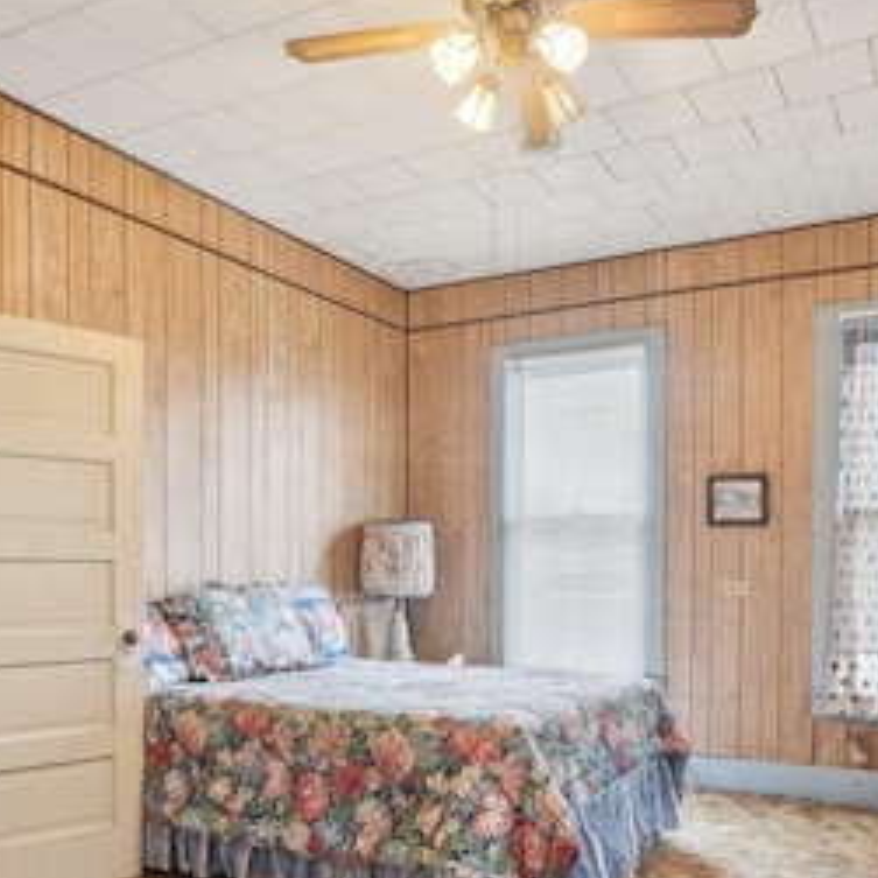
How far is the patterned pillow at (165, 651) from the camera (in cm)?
374.9
